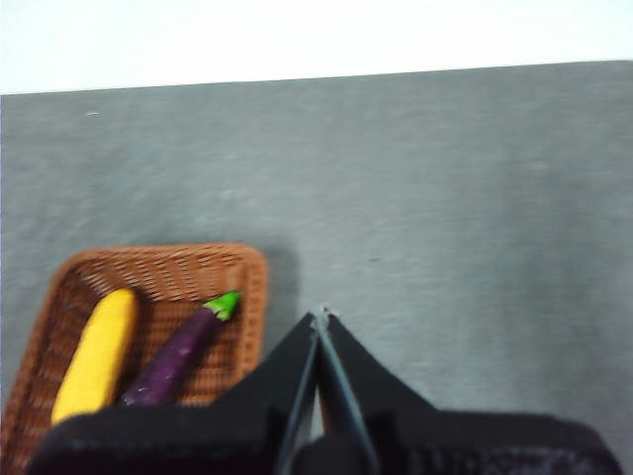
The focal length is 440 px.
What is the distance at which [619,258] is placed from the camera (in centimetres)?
43.4

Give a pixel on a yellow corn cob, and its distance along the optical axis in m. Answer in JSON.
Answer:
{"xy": [99, 351], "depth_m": 0.370}

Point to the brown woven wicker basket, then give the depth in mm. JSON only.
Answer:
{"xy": [158, 272], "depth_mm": 408}

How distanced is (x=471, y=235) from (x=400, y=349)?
0.472 ft

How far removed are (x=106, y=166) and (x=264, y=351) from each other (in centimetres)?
31.2

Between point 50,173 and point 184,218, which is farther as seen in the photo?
point 50,173

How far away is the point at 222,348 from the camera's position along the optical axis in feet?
1.33

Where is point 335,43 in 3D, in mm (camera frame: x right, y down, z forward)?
(14, -234, 541)

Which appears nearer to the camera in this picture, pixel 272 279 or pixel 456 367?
pixel 456 367

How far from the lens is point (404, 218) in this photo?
0.48 metres

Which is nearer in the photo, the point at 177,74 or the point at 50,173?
the point at 50,173

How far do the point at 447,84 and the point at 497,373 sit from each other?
0.37m

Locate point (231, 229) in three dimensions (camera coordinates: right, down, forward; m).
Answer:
(-0.100, -0.008, 0.484)

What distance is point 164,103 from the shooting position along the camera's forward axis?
59.4 cm

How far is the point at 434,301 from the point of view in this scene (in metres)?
0.42

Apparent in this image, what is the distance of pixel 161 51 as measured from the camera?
0.56m

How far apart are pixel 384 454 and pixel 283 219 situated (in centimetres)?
43.0

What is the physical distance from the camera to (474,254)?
17.62 inches

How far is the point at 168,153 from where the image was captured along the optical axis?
547 millimetres
